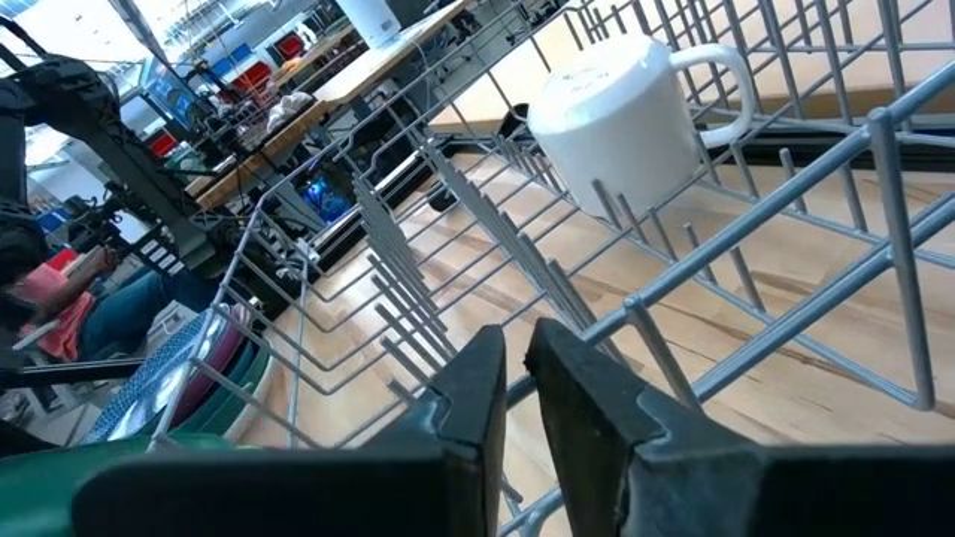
Could you tell me how far to the left or right the white mug located at (608, 117) is from the fingers?
=> 6.8 cm to the right
Tell me the along-axis distance from the gripper's tips to the white mug located at (608, 117).
=> 21.2 cm
To center the gripper's aim on the white mug located at (608, 117), which vertical direction in the camera picture?
=> up
